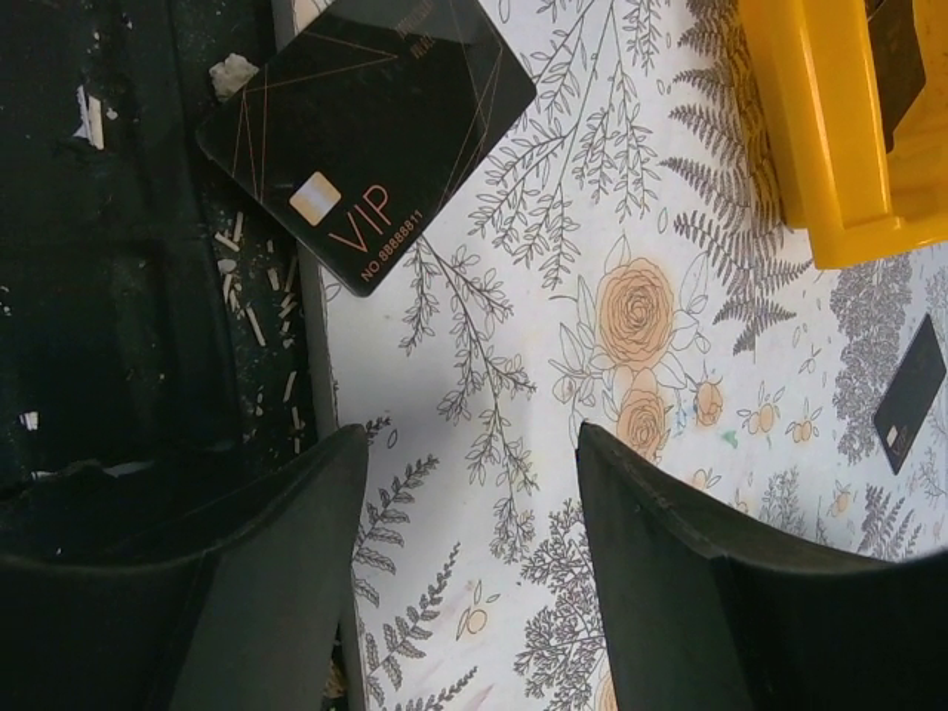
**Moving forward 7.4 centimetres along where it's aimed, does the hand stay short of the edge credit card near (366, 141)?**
No.

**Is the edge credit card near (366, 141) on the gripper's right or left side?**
Left.

